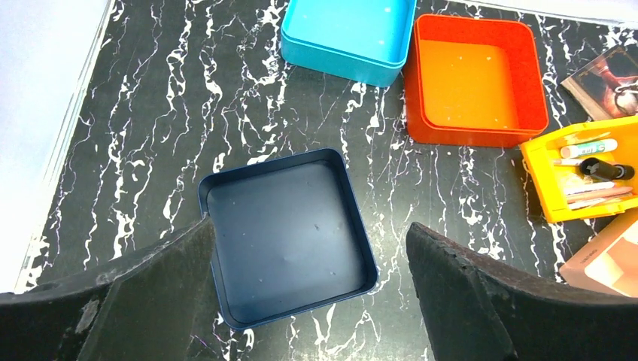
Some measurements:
**how far apart the turquoise tray at [347, 30] and the red-orange tray at [467, 75]
Give it in inches. Digits only.**
8.2

**Taking 30 in as the threshold, is the smooth square navy tray at [278, 256] beyond it from the camera?**
No.

**Looking at this photo, is the turquoise tray at [347, 30] farther from the camera than the spot at pixel [287, 231]?**
Yes.

